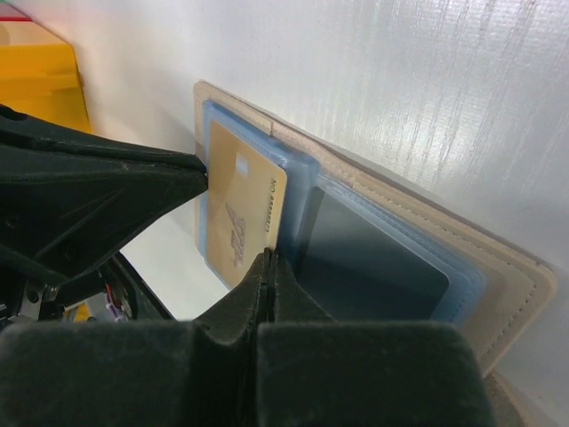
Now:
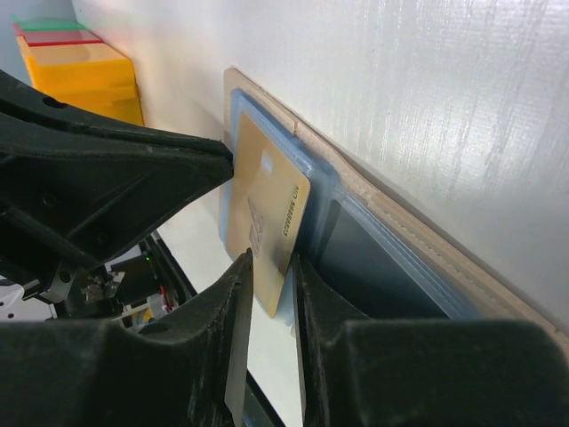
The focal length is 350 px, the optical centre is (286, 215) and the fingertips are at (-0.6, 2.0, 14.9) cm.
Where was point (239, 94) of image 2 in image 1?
[210, 105]
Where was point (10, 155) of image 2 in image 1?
out of view
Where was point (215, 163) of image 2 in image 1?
[191, 177]
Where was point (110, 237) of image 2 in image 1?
[78, 251]
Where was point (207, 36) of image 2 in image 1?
[174, 38]
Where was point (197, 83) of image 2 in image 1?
[161, 84]
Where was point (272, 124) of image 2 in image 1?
[246, 129]
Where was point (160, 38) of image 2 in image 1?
[112, 29]
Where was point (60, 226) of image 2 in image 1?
[26, 247]
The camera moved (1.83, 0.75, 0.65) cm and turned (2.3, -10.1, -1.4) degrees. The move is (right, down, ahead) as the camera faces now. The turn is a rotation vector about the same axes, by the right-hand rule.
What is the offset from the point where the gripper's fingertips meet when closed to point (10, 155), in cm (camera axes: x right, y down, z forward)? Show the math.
Match in image 1: out of view, so can't triangulate
Depth by eye ≈ 13.2 cm
Right of the camera ≈ -10.6 cm
Down from the camera ≈ -2.3 cm
From the fingertips = (right, down, depth) - fingertips = (-10.6, -2.3, 13.2) - (-0.6, 2.0, 14.9) = (-10.0, -4.3, -1.7) cm
Would closing now pinch that exact spot? no
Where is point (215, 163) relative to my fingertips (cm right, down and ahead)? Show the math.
Match in image 1: (191, 177)
Lens distortion: small
Corrected for the turn = (191, 177) rotated by (-2.3, 10.1, 1.4) degrees = (256, 191)
Shift in x = 256 - 215 = 41 px
Pixels from centre = 256 - 286 = -30 px
Depth = (focal length · move right - pixels from centre · move ahead) / shift = (350 · 1.83 - (-30) · 0.65) / 41 = (640.5 - (-19.5)) / 41 = 660 / 41 = 16.1 cm
Right of the camera = (x - centre x) · depth / focal length = (215 - 286) · 16.1 / 350 = -3.3 cm
Down from the camera = (y - centre y) · depth / focal length = (163 - 215) · 16.1 / 350 = -2.4 cm
From the fingertips = (right, down, depth) - fingertips = (-3.3, -2.4, 16.1) - (-0.6, 2.0, 14.9) = (-2.7, -4.4, 1.2) cm
Would closing now pinch that exact spot? no
